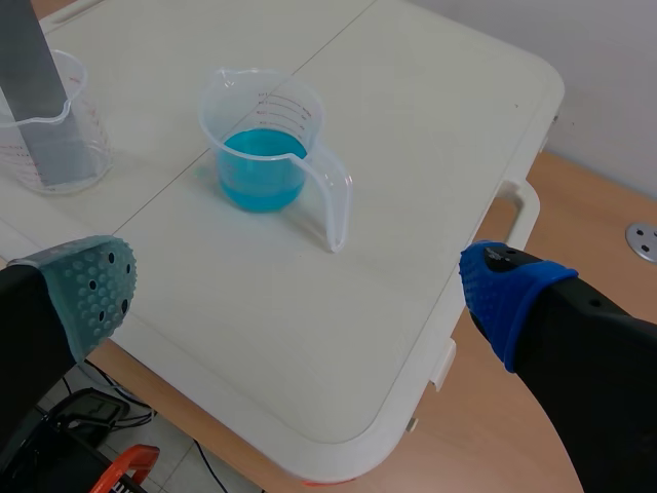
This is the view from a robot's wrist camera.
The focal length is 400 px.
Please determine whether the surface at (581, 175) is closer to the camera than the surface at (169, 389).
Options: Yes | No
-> No
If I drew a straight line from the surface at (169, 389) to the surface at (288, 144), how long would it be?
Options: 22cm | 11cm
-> 22cm
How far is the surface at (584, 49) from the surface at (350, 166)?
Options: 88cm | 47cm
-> 47cm
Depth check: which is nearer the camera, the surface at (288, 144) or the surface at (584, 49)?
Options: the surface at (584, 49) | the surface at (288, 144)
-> the surface at (288, 144)
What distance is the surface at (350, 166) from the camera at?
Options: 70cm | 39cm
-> 39cm
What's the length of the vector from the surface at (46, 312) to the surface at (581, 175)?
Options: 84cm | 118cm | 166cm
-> 84cm
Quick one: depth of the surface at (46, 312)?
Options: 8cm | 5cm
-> 8cm
